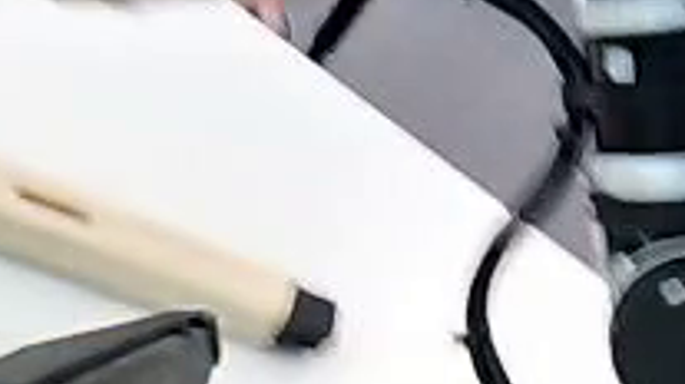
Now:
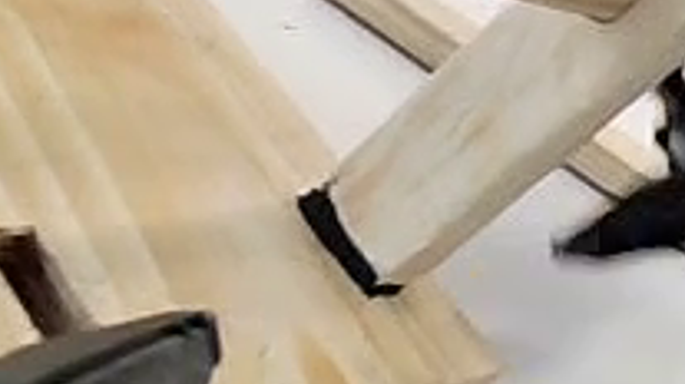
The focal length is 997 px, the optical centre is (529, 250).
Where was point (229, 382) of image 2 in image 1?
out of view
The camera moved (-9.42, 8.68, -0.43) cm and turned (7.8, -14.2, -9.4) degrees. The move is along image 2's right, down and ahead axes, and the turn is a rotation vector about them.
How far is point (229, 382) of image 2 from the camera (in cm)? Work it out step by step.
Same point in image 1: out of view, so can't triangulate
Depth by eye ≈ 22.2 cm
